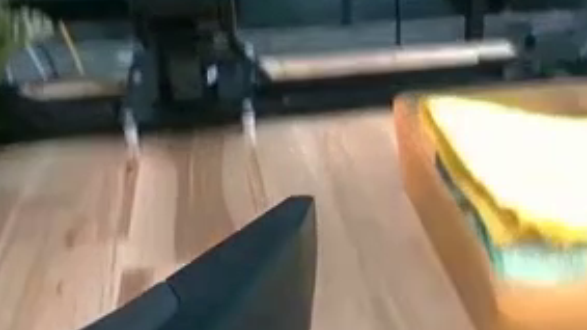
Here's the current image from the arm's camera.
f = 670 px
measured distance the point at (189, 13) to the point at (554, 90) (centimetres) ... 33
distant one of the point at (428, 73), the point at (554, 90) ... point at (428, 73)
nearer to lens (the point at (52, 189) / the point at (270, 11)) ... point at (52, 189)
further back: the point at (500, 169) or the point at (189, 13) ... point at (189, 13)
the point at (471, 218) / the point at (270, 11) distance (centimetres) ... 334
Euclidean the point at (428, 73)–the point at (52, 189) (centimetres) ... 39
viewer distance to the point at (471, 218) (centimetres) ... 39
